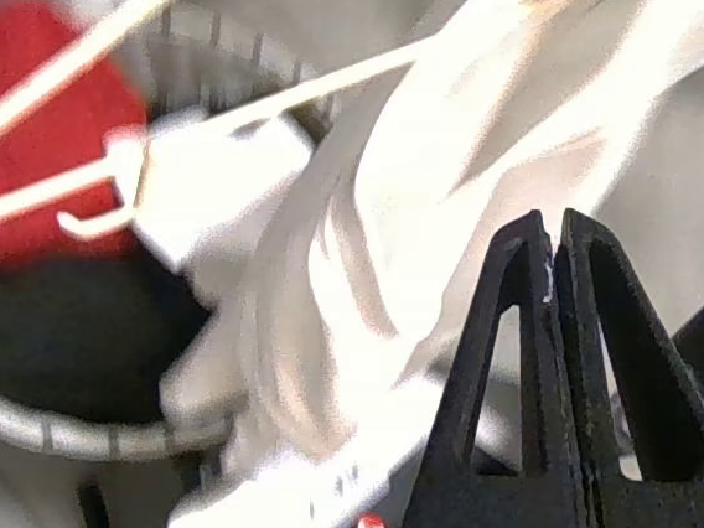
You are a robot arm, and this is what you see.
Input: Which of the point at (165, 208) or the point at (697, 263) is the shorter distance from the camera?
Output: point at (165, 208)
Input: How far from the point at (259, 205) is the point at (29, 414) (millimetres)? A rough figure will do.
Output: 223
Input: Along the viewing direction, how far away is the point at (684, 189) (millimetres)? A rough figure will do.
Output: 1263
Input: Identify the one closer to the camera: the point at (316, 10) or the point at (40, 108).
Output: point at (40, 108)
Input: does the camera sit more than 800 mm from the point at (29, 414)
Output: No
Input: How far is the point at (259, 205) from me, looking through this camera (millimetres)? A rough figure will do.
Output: 586
